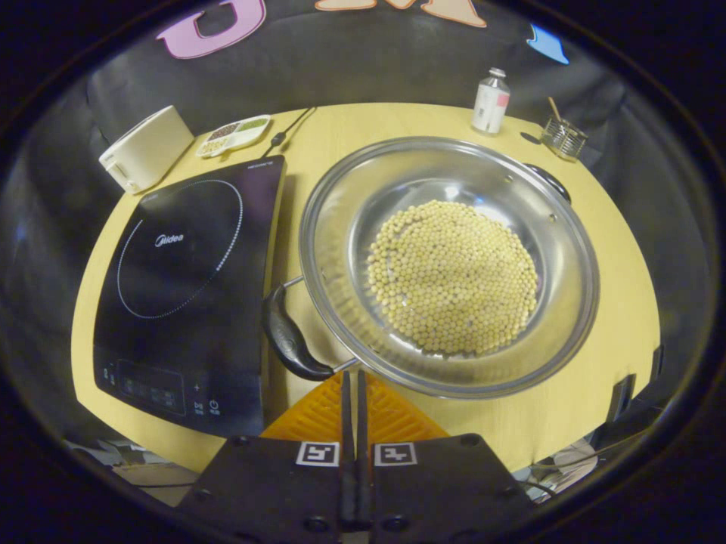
Operator: The steel pot @ (329, 249) is how far from the camera?
Robot: 0.205 meters
Operator: What's the depth to the black induction cooktop @ (185, 279)?
Robot: 0.187 meters
Operator: Let me know the depth of the spot at pixel (375, 270).
Robot: 0.230 meters
Operator: Which is nearer to us in this shot, the spot at pixel (300, 100) or the spot at pixel (221, 369)?
Robot: the spot at pixel (221, 369)
Operator: What's the z-distance of the spot at pixel (404, 345) from the camera?
Robot: 0.193 meters
